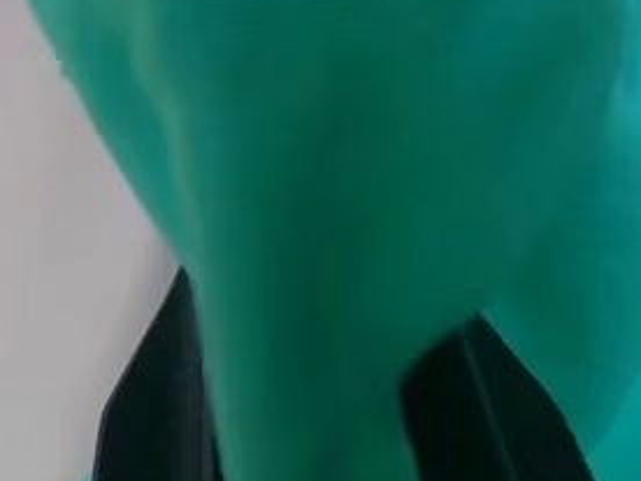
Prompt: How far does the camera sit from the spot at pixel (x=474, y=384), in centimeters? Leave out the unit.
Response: 7.5

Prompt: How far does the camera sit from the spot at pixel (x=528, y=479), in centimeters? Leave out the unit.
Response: 7.1

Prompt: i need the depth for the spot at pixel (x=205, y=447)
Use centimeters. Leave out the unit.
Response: 6.9

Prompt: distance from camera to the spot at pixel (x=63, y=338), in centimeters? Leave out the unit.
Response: 21.1

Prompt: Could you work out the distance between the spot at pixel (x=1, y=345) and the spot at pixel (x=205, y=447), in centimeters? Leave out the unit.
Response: 15.9

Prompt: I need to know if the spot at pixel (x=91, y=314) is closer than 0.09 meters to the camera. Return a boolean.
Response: False

